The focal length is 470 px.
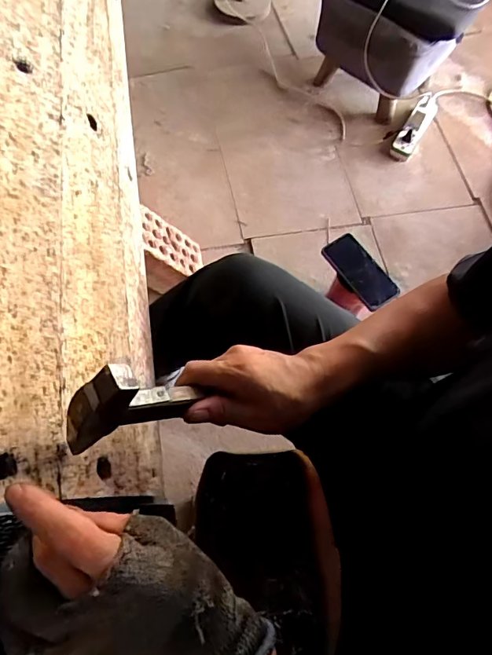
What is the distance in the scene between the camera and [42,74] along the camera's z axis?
0.468m

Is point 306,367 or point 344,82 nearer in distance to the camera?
point 306,367

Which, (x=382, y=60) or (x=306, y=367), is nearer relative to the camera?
(x=306, y=367)

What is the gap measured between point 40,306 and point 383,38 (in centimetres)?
107.6

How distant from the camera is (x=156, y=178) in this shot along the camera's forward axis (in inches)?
45.68

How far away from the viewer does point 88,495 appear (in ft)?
1.147

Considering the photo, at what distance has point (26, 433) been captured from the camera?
0.321 meters

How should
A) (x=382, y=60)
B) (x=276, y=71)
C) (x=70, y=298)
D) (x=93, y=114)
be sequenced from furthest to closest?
(x=276, y=71) → (x=382, y=60) → (x=93, y=114) → (x=70, y=298)

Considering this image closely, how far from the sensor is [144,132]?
1.207 m

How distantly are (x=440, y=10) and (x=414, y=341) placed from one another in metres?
1.004

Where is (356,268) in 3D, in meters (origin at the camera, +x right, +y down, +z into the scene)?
(0.215, -0.114, 0.911)

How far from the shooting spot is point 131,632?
0.784 ft

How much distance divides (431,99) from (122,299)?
1.129 m

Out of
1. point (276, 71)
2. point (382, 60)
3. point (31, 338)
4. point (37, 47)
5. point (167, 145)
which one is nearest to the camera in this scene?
point (31, 338)

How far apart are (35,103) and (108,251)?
15.3 centimetres

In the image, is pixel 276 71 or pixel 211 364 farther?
pixel 276 71

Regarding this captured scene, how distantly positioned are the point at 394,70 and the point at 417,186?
278mm

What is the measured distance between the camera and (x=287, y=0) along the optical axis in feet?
4.587

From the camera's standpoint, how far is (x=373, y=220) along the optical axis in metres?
1.150

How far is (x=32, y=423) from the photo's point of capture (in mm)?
328

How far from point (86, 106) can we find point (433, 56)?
94.8 cm

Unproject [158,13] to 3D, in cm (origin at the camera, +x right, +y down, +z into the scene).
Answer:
(-26.6, -95.4, 142.3)

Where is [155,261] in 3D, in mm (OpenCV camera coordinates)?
(-170, -123, 878)
